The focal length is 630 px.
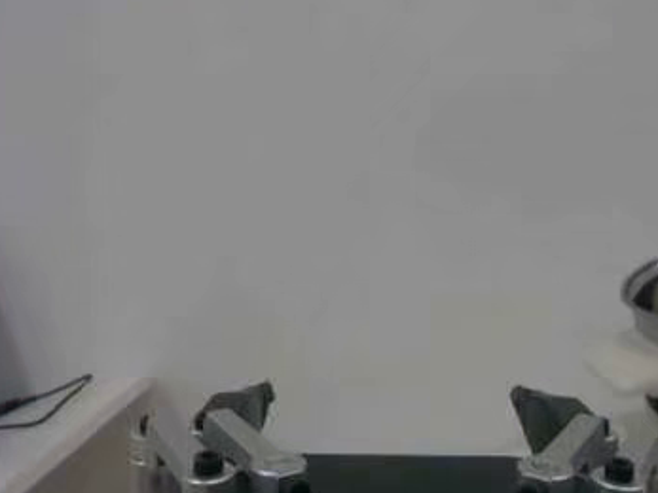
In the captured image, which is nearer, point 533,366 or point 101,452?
point 533,366

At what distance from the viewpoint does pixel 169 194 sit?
2.486ft

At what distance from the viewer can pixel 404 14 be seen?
69.3cm

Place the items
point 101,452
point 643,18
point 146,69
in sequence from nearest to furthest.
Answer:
point 643,18 → point 146,69 → point 101,452

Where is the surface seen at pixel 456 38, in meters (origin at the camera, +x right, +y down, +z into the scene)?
(0.143, -0.232, 0.687)

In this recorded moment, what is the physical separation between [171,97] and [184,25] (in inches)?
3.31

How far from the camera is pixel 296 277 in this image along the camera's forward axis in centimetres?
74.4

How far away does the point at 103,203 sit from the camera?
77.3cm

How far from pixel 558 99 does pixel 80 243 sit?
590mm

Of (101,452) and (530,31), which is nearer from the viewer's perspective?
(530,31)

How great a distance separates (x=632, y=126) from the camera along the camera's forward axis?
2.190ft

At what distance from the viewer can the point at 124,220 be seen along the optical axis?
770 millimetres

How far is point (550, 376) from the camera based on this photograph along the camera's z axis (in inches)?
27.99

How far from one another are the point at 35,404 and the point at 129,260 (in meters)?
0.20

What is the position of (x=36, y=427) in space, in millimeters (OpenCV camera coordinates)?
(-300, 186, 664)

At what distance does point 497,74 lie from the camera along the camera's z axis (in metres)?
0.68

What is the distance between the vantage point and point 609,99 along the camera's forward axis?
0.67 meters

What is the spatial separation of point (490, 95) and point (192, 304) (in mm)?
427

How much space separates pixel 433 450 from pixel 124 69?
1.907 ft

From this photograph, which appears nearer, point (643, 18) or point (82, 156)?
point (643, 18)

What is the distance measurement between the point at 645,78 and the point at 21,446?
741 mm

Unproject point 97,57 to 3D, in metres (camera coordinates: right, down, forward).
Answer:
(-0.272, -0.223, 0.754)

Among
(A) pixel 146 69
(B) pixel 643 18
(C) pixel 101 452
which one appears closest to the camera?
(B) pixel 643 18
